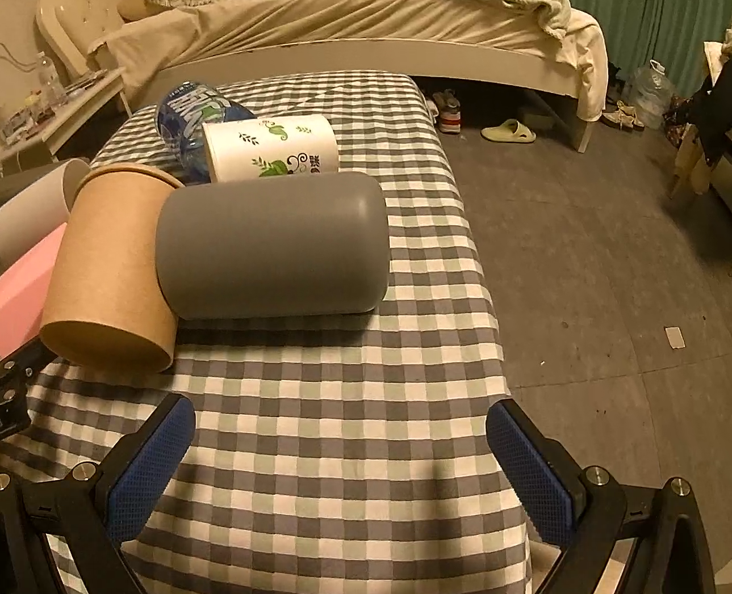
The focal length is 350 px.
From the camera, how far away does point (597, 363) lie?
698mm

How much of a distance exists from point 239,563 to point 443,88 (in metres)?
1.518

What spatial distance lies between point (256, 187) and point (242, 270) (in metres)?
0.038

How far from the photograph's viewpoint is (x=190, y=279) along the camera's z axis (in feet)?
0.446

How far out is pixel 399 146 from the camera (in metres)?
0.278

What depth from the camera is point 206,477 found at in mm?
136

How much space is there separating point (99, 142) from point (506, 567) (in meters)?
1.451

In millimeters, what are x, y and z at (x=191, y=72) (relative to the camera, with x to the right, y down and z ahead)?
(-596, -793, 926)

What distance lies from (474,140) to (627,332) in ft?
2.882

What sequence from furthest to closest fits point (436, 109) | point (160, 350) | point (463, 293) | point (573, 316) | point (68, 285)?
1. point (436, 109)
2. point (573, 316)
3. point (463, 293)
4. point (160, 350)
5. point (68, 285)

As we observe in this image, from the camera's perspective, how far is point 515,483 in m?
0.086

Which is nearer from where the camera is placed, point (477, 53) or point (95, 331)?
point (95, 331)

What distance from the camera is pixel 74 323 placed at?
108 mm

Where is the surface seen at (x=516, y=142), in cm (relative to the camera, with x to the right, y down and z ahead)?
(61.4, -61.6, 122.0)

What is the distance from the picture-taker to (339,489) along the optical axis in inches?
5.34

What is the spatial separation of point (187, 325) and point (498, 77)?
1248 mm

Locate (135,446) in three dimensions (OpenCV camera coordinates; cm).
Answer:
(-5.9, 3.9, 7.0)

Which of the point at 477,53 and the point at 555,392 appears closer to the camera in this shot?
the point at 555,392

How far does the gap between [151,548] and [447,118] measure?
4.610ft

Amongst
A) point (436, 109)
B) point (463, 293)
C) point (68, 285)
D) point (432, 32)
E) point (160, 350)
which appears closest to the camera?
point (68, 285)

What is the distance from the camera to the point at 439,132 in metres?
1.235

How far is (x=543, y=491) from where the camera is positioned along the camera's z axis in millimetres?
70

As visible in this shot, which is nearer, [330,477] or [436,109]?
[330,477]
